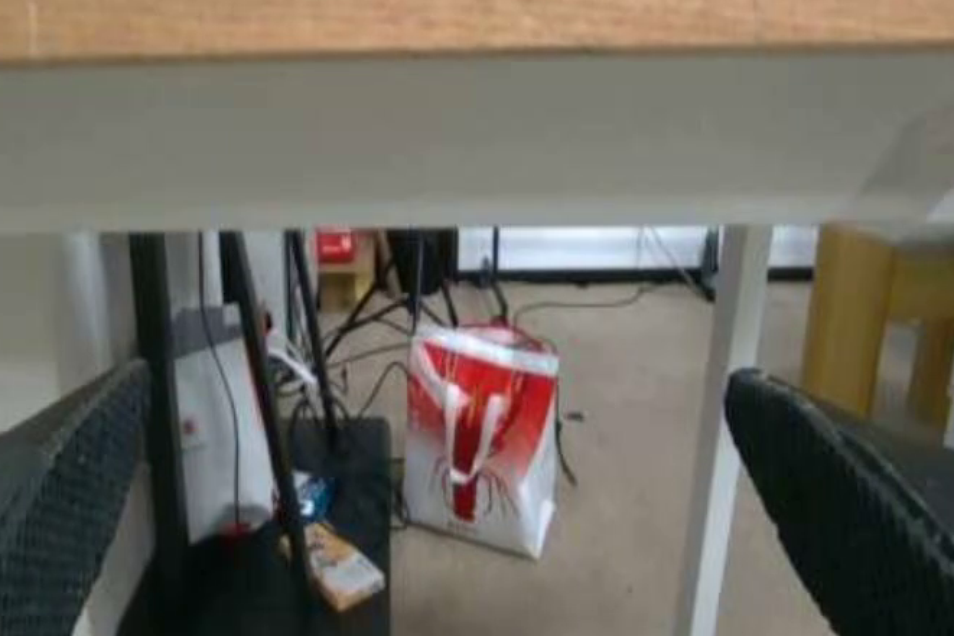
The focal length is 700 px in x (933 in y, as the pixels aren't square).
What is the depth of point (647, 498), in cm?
155.2
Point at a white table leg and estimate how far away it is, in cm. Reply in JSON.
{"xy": [745, 251], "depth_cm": 73.5}
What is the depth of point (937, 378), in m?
1.82
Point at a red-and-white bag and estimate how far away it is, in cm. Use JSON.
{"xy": [481, 388], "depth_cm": 133.2}
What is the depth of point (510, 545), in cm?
137.5
